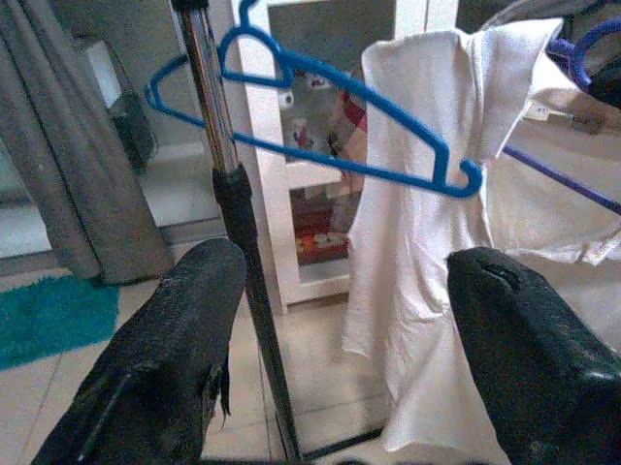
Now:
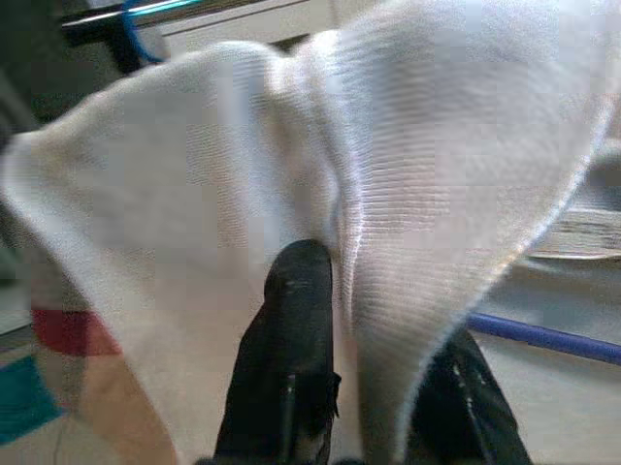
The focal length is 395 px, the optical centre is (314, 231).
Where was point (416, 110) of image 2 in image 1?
moved
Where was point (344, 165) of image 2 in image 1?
moved
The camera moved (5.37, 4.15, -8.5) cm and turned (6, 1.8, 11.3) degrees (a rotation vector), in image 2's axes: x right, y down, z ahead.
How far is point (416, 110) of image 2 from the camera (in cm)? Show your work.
Same point in image 1: it moved, so can't triangulate
Depth by eye ~ 7.0 cm
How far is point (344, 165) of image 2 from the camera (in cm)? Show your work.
Same point in image 1: it moved, so can't triangulate
Depth by eye ~ 7.9 cm
